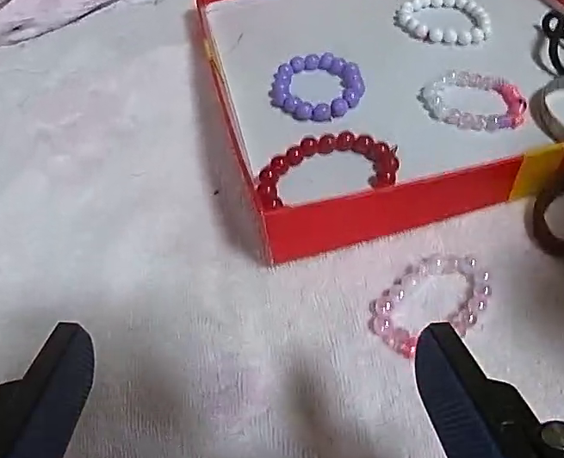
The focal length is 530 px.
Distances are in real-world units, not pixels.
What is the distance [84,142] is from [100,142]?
0.038ft

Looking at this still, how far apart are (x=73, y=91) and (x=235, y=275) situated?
20.9cm

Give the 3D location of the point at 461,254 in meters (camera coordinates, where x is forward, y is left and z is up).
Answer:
(0.214, -0.076, -0.011)

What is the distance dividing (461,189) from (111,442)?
6.72 inches

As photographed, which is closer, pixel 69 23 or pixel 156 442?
pixel 156 442

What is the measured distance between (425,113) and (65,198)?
0.654ft

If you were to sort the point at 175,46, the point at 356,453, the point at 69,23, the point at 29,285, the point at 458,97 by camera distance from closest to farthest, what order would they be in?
the point at 356,453
the point at 29,285
the point at 458,97
the point at 175,46
the point at 69,23

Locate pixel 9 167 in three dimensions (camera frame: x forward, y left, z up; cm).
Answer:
(29.4, 16.8, 3.6)

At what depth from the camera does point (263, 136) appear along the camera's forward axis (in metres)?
0.277

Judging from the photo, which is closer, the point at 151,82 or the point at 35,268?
the point at 35,268

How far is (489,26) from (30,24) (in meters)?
0.439

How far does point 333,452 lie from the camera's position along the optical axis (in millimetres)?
168

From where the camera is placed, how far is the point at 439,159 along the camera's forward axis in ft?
0.813

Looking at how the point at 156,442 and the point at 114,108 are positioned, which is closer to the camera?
the point at 156,442

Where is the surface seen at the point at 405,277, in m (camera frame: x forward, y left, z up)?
(0.209, -0.050, -0.020)

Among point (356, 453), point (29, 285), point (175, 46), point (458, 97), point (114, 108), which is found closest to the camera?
point (356, 453)

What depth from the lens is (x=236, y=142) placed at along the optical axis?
234 millimetres

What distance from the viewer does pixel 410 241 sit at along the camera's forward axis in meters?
0.222

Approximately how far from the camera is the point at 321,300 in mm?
209

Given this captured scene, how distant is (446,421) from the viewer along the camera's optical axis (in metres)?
0.098

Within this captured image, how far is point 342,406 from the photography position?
179 millimetres

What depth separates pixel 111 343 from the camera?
205 mm

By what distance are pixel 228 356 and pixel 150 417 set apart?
1.49 inches
